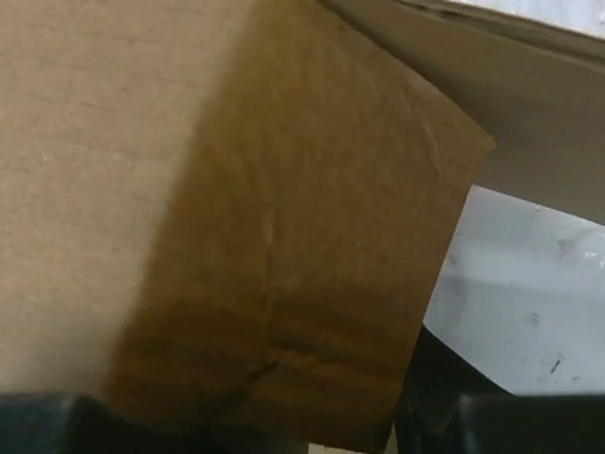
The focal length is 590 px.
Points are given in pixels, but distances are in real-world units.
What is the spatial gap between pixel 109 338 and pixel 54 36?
0.118ft

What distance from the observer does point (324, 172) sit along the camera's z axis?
0.244 ft

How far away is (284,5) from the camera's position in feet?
0.224

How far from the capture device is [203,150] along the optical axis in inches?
2.59

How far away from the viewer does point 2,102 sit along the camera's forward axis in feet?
0.235

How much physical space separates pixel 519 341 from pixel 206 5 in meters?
0.122

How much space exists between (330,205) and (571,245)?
90 mm

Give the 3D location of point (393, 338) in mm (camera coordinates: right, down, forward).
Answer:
(13, 16, 83)

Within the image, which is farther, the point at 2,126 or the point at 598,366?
the point at 598,366

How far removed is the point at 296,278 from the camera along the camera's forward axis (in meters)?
0.074

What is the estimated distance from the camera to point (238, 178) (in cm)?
6.8

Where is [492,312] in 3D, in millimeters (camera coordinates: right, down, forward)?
(50, 23, 152)

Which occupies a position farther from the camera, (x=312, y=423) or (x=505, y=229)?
(x=505, y=229)

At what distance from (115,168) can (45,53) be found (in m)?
0.017

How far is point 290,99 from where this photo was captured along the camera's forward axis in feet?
0.231

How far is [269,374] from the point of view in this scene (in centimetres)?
7.3

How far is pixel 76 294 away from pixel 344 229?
3.2cm

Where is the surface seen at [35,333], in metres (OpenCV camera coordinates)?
(-0.027, 0.011, 0.064)

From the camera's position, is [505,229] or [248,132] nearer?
[248,132]

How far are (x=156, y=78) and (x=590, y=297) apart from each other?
0.120 m

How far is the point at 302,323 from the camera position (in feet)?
0.245
